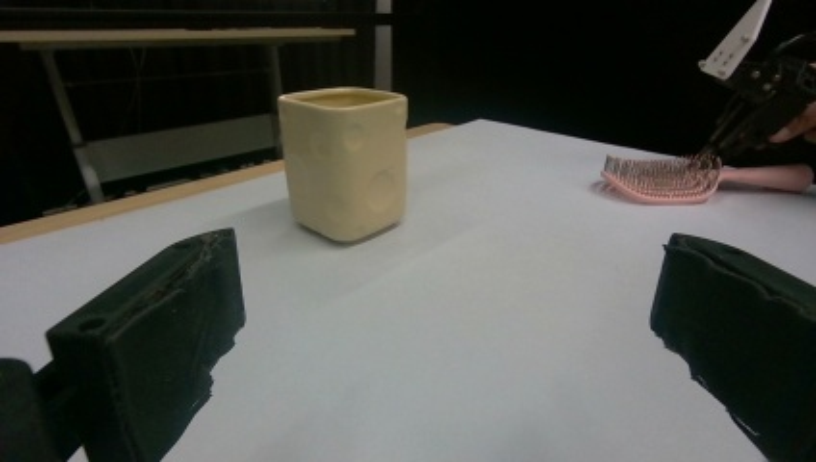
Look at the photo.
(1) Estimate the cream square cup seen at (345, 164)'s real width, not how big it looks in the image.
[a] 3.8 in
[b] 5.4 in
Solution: [a]
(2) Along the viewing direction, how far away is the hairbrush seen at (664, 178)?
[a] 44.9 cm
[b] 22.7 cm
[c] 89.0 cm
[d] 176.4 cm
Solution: [a]
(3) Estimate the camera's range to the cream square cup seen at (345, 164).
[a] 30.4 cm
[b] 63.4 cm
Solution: [a]
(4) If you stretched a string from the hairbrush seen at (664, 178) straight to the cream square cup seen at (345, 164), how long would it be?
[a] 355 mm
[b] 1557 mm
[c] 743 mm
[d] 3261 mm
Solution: [a]
